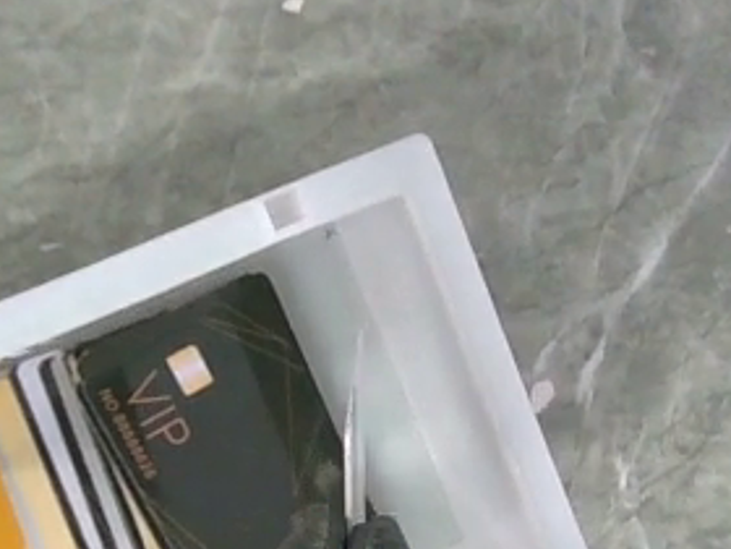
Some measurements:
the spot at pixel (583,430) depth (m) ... 0.312
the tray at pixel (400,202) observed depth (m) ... 0.224
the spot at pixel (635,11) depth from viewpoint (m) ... 0.321
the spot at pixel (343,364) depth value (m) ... 0.292
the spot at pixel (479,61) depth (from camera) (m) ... 0.310
